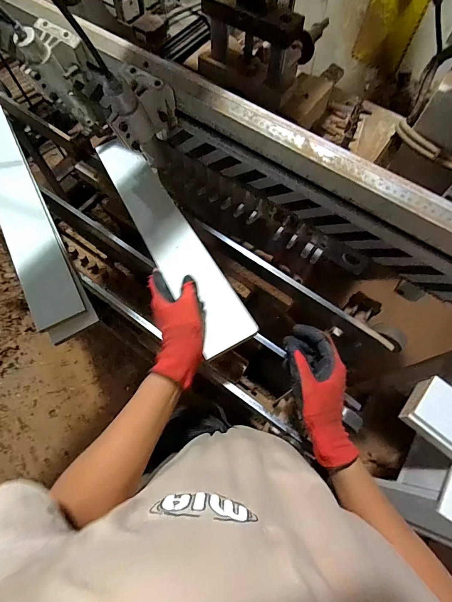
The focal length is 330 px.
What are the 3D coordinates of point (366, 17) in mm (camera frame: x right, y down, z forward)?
(538, -1089, 1264)

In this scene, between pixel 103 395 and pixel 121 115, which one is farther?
pixel 103 395

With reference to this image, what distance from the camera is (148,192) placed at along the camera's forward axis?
624 mm

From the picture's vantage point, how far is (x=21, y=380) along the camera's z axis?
1101 mm

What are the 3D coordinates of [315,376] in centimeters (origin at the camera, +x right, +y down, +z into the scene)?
(12.0, 10.1, 44.5)

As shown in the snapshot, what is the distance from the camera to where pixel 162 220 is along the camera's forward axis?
1.910 feet

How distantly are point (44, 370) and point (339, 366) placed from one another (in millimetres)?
1027

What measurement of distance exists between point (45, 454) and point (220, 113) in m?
1.09

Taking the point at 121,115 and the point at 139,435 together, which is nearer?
the point at 139,435

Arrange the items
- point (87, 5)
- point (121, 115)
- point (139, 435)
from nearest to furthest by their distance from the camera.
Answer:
1. point (139, 435)
2. point (121, 115)
3. point (87, 5)

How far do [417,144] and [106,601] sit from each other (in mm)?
577

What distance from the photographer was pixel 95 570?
0.572ft

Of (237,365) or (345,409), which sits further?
(237,365)

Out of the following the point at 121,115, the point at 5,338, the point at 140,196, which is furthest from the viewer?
the point at 5,338

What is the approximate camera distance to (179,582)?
17.1cm

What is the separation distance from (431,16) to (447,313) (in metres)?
1.18

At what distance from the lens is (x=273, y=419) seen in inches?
20.11

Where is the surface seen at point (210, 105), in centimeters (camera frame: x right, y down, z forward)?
(-2.2, -28.4, 47.6)

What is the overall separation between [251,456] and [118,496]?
0.15 m

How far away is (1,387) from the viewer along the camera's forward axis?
3.585 ft

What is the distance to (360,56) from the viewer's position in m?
1.38

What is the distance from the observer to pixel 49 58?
53.9cm

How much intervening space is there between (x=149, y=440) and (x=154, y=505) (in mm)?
167
